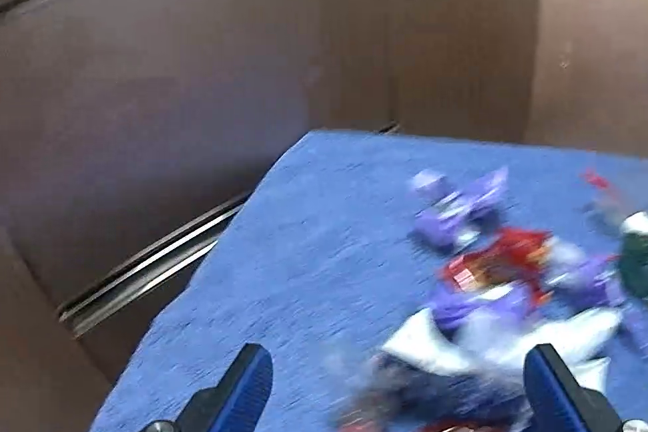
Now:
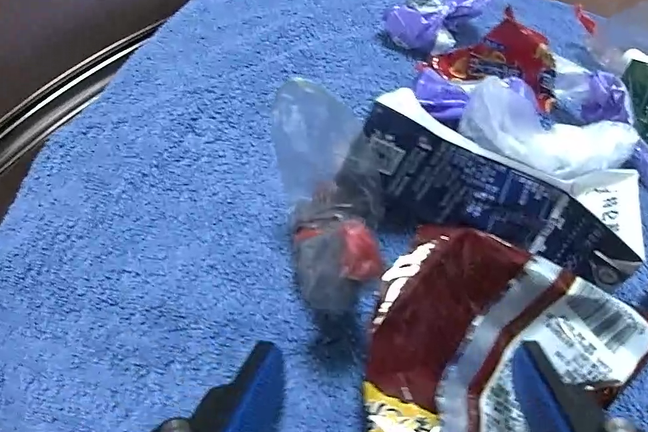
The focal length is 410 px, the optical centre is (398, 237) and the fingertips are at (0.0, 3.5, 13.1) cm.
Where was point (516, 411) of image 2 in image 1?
out of view
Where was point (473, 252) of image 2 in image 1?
out of view
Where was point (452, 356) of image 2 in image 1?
out of view
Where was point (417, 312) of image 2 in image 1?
out of view
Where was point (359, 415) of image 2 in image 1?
out of view
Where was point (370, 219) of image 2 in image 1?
[391, 416]
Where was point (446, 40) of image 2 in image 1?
[468, 236]
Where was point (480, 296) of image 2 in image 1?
out of view
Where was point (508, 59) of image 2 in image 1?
[511, 261]
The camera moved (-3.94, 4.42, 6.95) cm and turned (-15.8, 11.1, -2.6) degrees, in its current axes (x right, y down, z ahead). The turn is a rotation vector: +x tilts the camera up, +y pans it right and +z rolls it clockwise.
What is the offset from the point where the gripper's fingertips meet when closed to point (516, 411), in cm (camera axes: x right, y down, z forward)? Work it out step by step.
Match in image 1: out of view, so can't triangulate
Depth ≈ 11.8 cm
Right of the camera ≈ 3.7 cm
Down from the camera ≈ 5.5 cm
From the fingertips = (right, down, depth) − fingertips = (3.7, 5.5, 11.8) − (0.0, 3.5, 13.1) = (3.7, 2.0, -1.3) cm
Between the fingers? maybe
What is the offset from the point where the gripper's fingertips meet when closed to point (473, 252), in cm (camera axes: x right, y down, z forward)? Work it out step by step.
Match in image 1: out of view, so can't triangulate
Depth ≈ 13.1 cm
Right of the camera = (x − centre x) × depth ÷ focal length = (473 − 398) × 13.1 ÷ 410 = 2.4 cm
Down from the camera = (y − centre y) × depth ÷ focal length = (252 − 237) × 13.1 ÷ 410 = 0.5 cm
From the fingertips = (right, down, depth) − fingertips = (2.4, 0.5, 13.1) − (0.0, 3.5, 13.1) = (2.4, -3.0, 0.0) cm
Between the fingers? no
